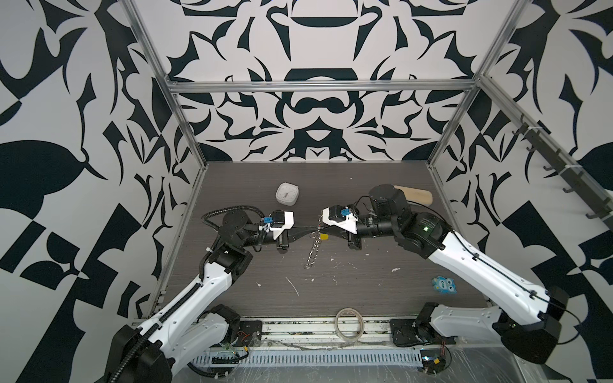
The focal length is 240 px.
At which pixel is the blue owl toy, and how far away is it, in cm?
(447, 286), 83.3 cm
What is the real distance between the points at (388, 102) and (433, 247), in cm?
73.8
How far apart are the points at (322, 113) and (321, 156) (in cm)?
24.9
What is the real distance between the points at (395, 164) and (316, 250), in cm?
82.8
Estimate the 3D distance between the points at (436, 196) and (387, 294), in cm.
53.3
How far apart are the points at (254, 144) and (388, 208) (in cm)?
84.6
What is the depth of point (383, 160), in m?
1.267
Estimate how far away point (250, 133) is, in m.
1.139
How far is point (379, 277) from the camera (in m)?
0.869
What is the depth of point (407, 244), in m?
0.484
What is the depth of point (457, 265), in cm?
45.2
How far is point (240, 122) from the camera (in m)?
1.097
